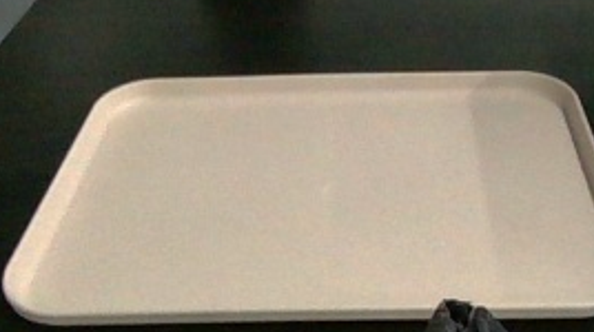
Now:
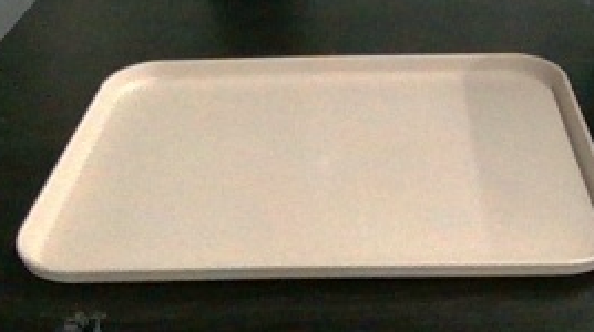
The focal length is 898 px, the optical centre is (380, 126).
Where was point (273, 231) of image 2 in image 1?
[273, 267]
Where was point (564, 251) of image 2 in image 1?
[578, 292]
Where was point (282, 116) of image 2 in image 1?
[282, 138]
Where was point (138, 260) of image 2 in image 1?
[131, 299]
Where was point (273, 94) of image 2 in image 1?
[273, 114]
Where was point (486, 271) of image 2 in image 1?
[496, 313]
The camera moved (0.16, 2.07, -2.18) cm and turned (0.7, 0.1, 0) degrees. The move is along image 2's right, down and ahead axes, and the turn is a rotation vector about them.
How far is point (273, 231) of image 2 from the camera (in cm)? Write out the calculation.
Match in image 1: (273, 267)
Lens distortion: small
Corrected for the turn = (273, 267) rotated by (-0.7, -0.1, 0) degrees = (271, 278)
Shift in y = 278 - 231 = 47 px
Pixels from centre = 278 - 126 = 152 px
Depth = (focal length * move down - pixels from centre * move ahead) / shift = (898 * 2.07 - 152 * (-2.18)) / 47 = (1858.86 - (-331.36)) / 47 = 2190.22 / 47 = 46.6 cm
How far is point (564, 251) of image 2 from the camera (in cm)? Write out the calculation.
Match in image 1: (578, 292)
Lens distortion: small
Corrected for the turn = (578, 292) rotated by (-0.7, -0.1, 0) degrees = (577, 303)
Shift in y = 303 - 251 = 52 px
Pixels from centre = 303 - 126 = 177 px
Depth = (focal length * move down - pixels from centre * move ahead) / shift = (898 * 2.07 - 177 * (-2.18)) / 52 = (1858.86 - (-385.86)) / 52 = 2244.72 / 52 = 43.2 cm
